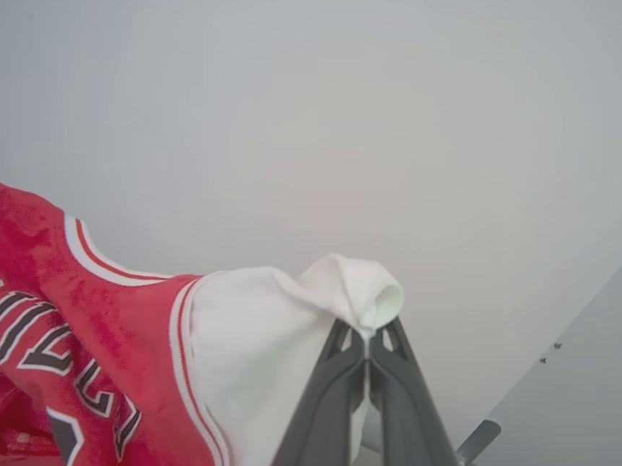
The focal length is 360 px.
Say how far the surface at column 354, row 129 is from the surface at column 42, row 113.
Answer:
41.1 centimeters
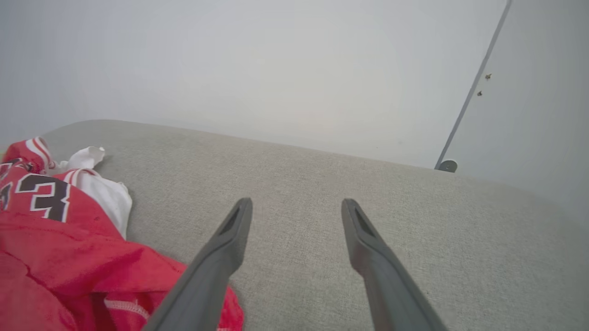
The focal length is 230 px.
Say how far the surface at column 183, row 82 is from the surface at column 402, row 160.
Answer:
63.8 centimeters
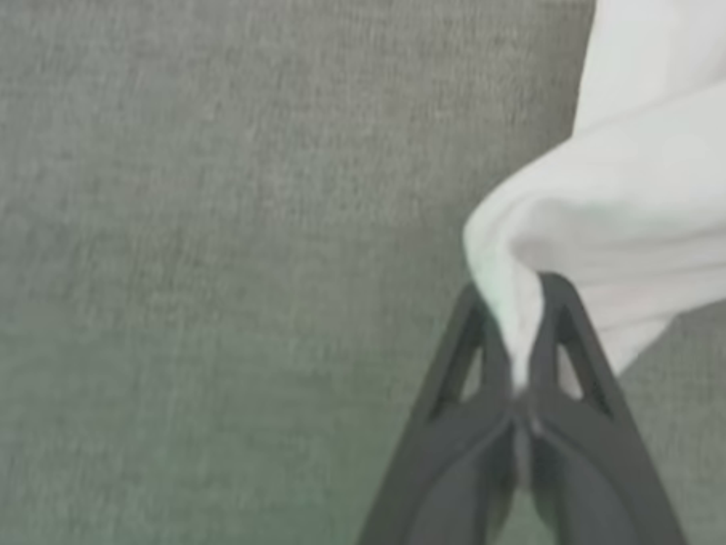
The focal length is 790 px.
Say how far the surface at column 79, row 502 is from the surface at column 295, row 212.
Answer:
6.3 centimeters
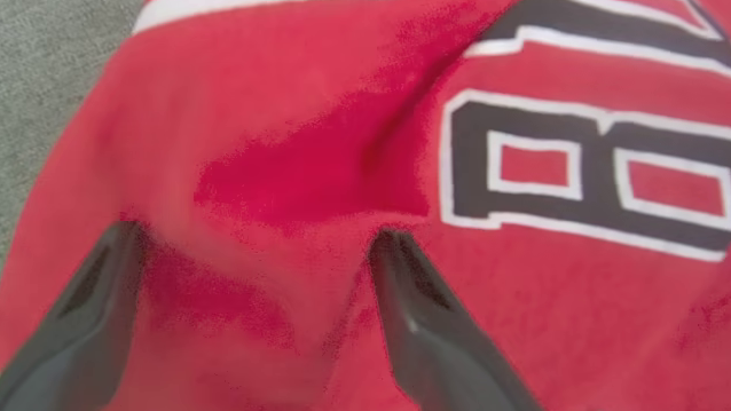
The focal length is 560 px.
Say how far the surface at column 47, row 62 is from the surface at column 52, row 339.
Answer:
8.9 centimeters
